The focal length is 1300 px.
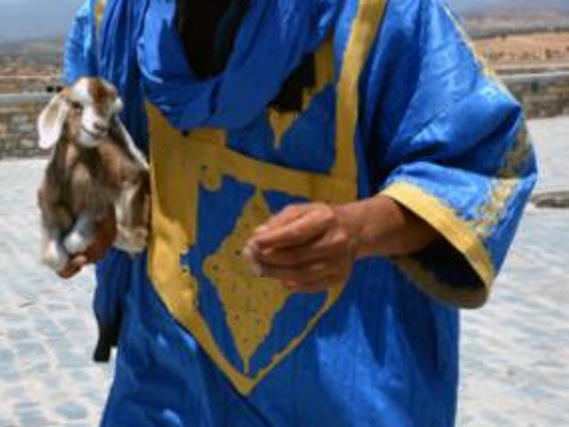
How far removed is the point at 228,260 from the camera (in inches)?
77.0

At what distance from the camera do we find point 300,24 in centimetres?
178

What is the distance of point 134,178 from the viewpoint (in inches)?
78.9

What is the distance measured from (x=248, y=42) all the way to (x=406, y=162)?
0.90 feet

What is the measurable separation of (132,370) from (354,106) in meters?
0.61

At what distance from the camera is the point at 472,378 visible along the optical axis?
6281 millimetres

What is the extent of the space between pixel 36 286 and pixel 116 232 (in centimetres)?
674

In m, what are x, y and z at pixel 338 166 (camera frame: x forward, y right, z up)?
(1.85, 0.08, 0.07)

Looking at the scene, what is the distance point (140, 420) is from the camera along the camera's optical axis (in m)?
2.10

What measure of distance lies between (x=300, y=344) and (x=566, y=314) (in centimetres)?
606

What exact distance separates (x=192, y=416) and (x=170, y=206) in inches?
13.0

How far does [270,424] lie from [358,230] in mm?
431

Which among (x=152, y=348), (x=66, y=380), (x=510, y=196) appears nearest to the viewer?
(x=510, y=196)

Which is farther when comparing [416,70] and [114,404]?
[114,404]

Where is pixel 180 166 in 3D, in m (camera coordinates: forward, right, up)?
(2.01, -0.16, 0.07)

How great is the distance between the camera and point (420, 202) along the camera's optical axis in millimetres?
1713

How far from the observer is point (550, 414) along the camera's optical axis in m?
5.71

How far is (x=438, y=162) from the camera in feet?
5.83

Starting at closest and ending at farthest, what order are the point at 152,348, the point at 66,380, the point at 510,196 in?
1. the point at 510,196
2. the point at 152,348
3. the point at 66,380

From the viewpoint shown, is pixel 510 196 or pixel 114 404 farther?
pixel 114 404

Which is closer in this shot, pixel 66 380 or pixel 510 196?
pixel 510 196

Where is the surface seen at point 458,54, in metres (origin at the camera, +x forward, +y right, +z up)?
(1.81, 0.24, 0.22)

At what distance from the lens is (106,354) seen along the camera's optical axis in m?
2.22
